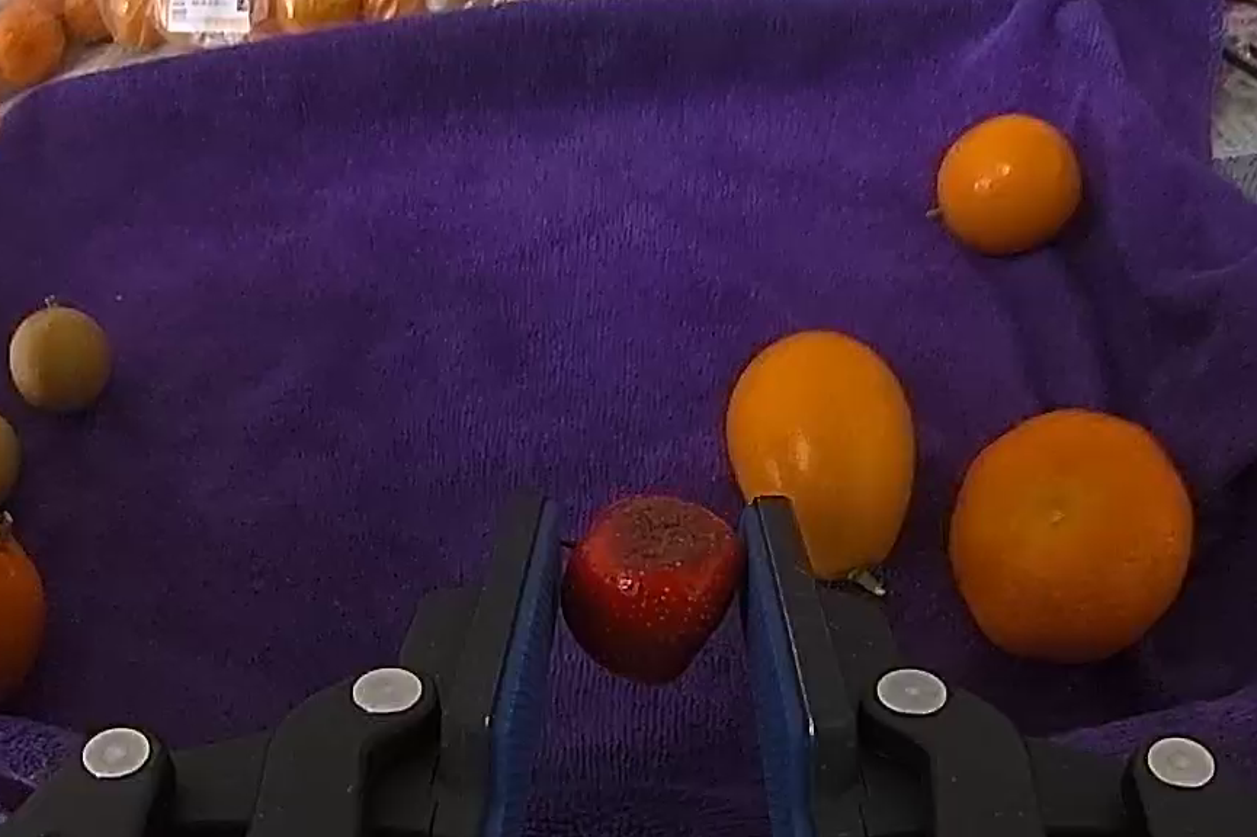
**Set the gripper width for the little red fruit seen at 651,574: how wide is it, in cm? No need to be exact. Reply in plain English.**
The span of the little red fruit seen at 651,574 from edge to edge is 2 centimeters.

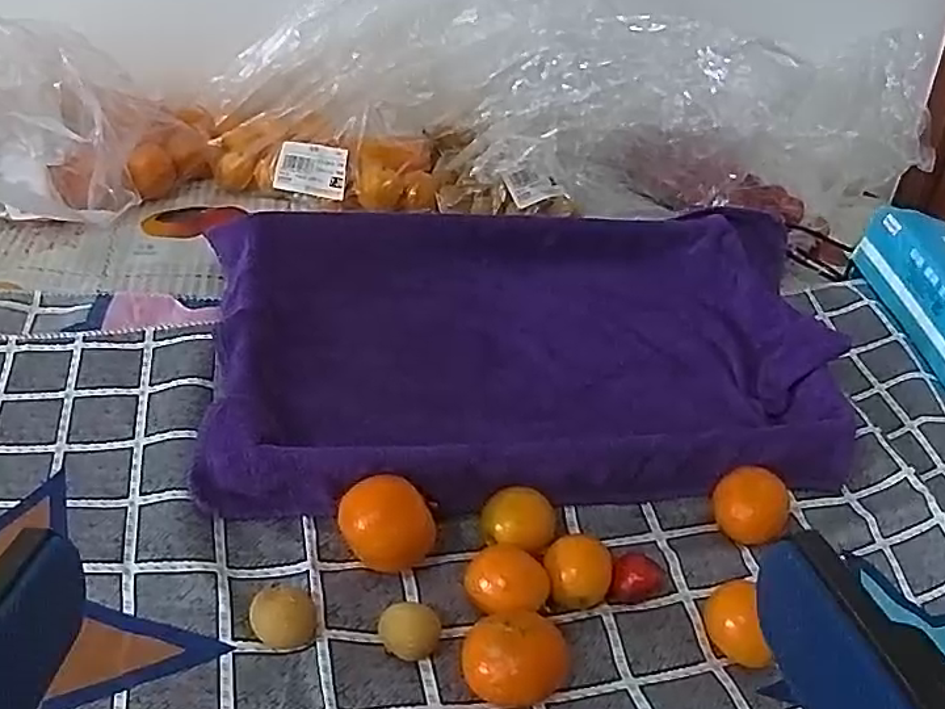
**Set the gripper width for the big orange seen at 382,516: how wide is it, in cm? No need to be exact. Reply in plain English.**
The span of the big orange seen at 382,516 from edge to edge is 4 centimeters.

